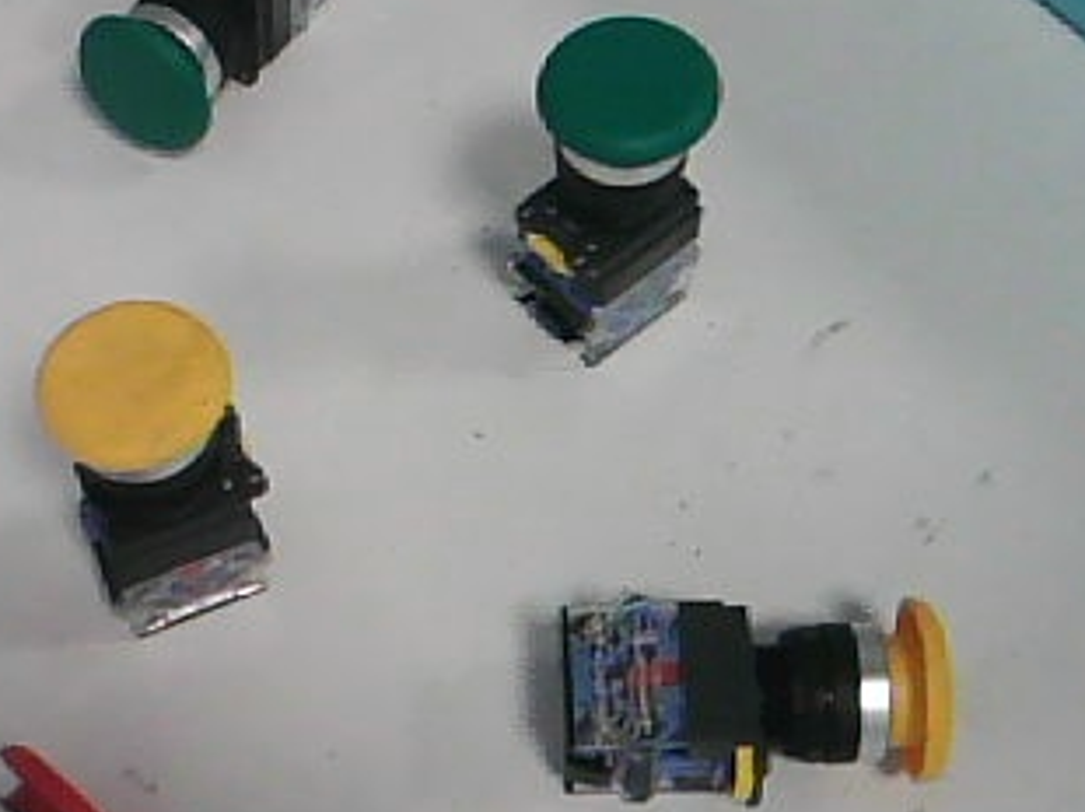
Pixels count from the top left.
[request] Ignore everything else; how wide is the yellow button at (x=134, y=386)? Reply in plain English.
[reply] Around 3.7 centimetres, I'd say.
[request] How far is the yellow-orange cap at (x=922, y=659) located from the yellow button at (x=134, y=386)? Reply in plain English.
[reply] The distance is about 16.3 centimetres.
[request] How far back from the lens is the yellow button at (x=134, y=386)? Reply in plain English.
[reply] I'd estimate 32.5 centimetres.
